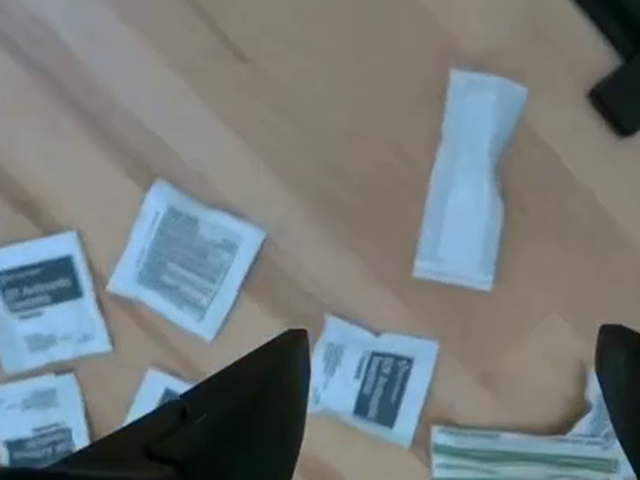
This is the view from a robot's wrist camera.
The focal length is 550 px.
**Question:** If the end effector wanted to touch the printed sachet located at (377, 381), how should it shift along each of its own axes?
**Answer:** 0.021 m to the left / 0.083 m down / 0.113 m forward

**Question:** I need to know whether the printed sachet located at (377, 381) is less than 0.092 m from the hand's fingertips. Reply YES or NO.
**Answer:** NO

